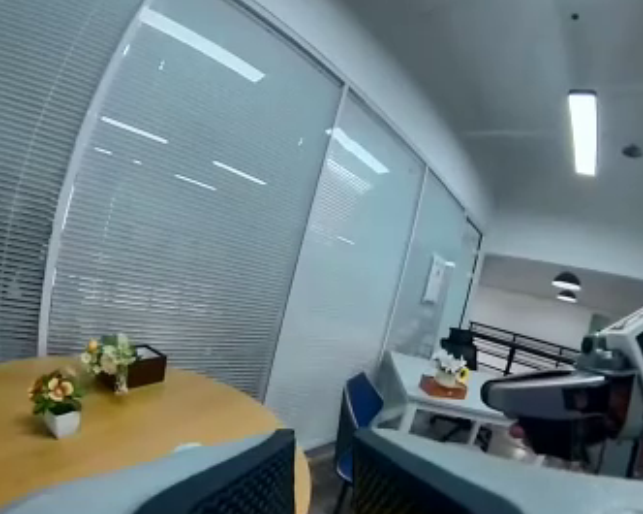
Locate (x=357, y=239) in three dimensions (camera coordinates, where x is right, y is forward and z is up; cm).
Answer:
(23.8, 194.3, 11.9)

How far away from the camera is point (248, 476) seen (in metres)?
0.07

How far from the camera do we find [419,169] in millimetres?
2421

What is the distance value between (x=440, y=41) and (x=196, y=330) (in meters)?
2.96

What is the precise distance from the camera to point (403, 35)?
6.865 ft

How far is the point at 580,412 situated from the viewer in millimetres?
171

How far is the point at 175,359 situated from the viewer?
1181mm

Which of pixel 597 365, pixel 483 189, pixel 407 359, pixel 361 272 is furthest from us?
pixel 483 189

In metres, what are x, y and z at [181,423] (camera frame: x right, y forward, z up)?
(-0.404, 0.709, -0.465)

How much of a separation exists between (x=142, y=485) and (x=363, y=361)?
227.6 centimetres

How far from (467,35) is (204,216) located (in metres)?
2.56

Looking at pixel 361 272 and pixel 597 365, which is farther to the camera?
pixel 361 272

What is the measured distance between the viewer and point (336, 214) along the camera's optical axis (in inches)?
69.62

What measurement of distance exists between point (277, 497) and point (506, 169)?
15.072ft

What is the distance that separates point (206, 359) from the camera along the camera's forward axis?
1287 mm

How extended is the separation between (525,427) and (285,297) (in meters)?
1.42

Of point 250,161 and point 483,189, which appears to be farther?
point 483,189

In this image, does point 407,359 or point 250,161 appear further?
point 407,359

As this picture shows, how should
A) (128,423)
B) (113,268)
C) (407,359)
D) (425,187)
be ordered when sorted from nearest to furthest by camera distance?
(128,423) < (113,268) < (407,359) < (425,187)

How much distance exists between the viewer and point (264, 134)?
1372 mm

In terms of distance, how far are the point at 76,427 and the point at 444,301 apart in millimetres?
3316

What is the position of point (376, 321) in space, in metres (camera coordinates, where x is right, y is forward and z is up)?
(0.431, 2.217, -0.497)

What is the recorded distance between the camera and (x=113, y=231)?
97.7 cm
